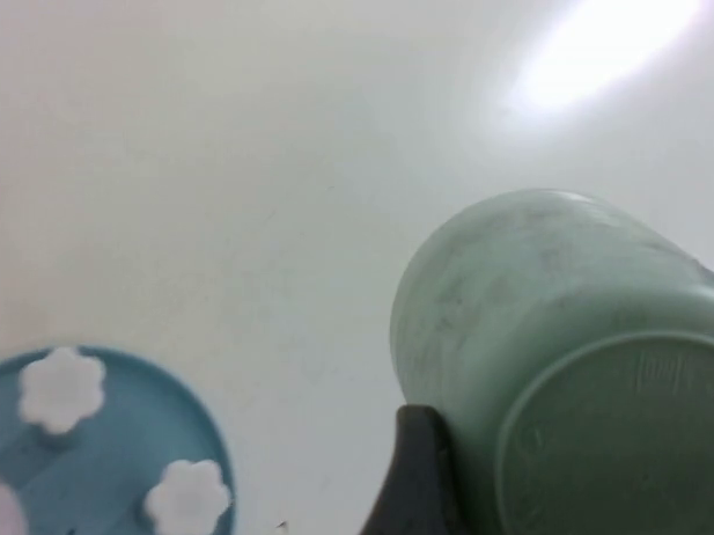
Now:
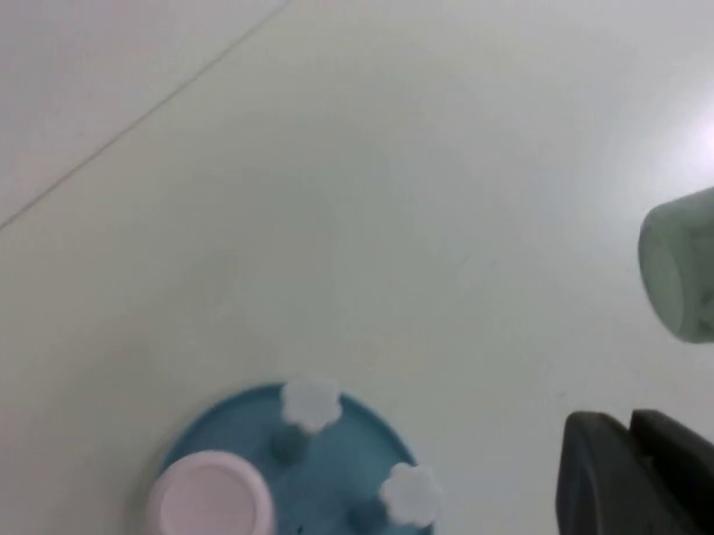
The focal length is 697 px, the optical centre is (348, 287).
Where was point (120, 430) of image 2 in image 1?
out of view
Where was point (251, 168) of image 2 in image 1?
[80, 53]
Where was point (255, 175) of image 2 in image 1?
[84, 62]
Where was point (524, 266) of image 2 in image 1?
[404, 185]
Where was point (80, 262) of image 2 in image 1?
out of view
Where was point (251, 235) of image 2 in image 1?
[79, 137]
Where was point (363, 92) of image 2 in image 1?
out of view
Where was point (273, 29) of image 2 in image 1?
out of view
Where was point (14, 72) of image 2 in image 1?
out of view
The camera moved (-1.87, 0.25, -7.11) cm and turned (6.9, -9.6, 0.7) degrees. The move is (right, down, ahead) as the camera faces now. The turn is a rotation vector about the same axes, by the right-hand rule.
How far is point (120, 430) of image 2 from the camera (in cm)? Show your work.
Same point in image 1: out of view, so can't triangulate
Depth by eye ≈ 49.1 cm
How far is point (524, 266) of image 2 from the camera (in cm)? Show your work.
Same point in image 1: (404, 185)
Lens distortion: small
With the camera's turn undone = (404, 185) rotated by (-6.9, 9.6, -0.7) degrees = (522, 267)
Parallax in x = 522 - 524 = -2 px, too small to triangulate
Depth by eye ≈ 61.6 cm
